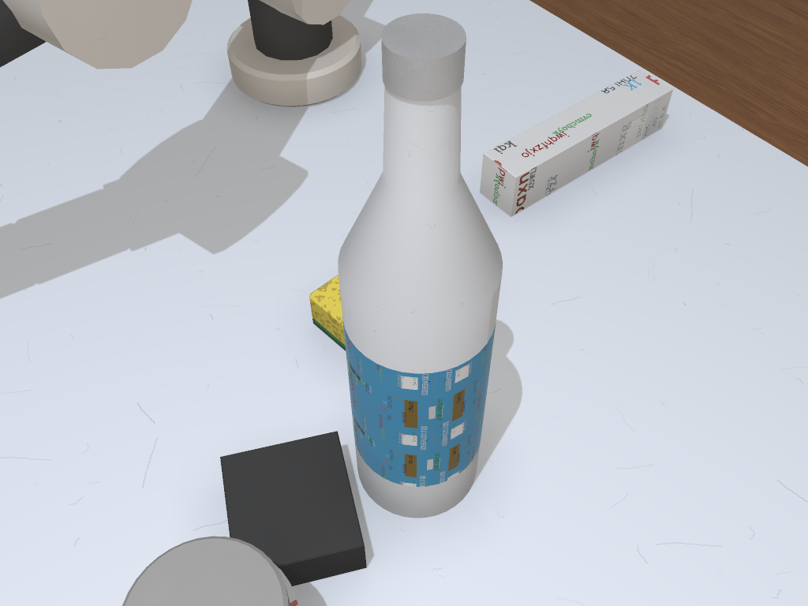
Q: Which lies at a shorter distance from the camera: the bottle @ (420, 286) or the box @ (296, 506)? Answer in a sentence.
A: From the camera's viewpoint, the closer of the bottle @ (420, 286) and the box @ (296, 506) is the bottle.
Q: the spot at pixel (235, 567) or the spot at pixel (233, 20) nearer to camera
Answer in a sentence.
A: Of the spot at pixel (235, 567) and the spot at pixel (233, 20), the lower depth value goes to the spot at pixel (235, 567).
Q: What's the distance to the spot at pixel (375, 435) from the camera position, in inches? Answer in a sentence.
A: In this image, the depth of the spot at pixel (375, 435) is roughly 16.9 inches.
